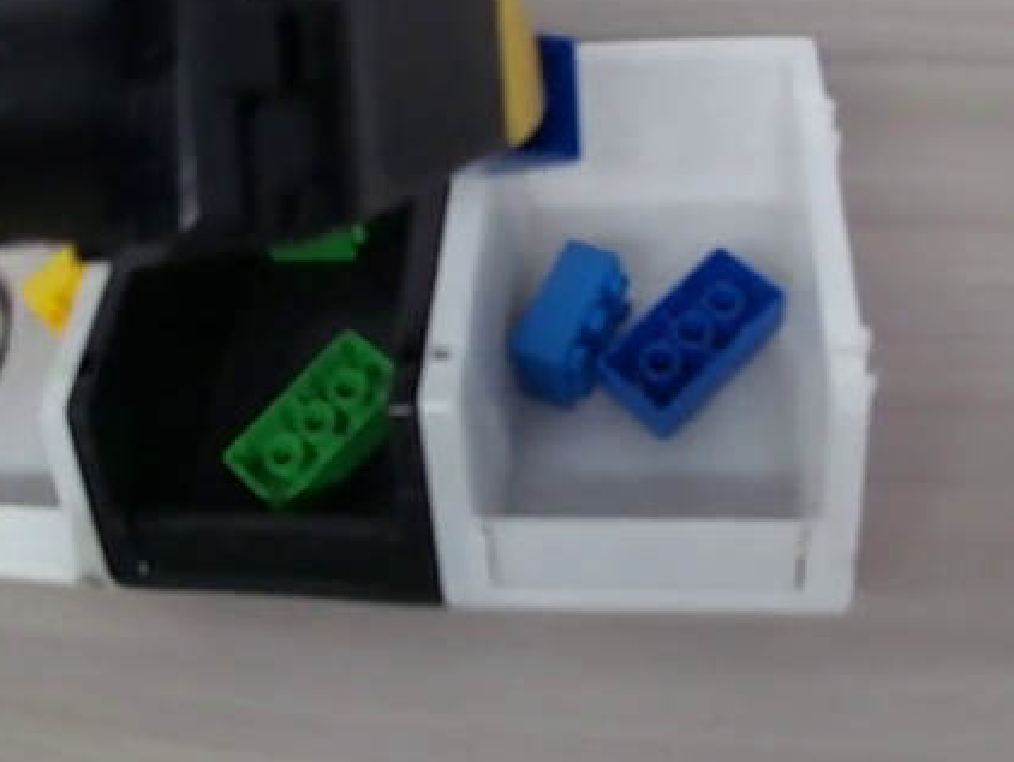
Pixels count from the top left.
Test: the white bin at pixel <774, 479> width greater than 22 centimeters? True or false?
false

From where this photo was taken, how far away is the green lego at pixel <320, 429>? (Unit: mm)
Approximately 343 millimeters.

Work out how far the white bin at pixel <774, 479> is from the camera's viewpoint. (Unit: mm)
324 millimeters from the camera.

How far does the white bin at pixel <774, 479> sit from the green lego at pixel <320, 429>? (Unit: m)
Looks like 0.153 meters.

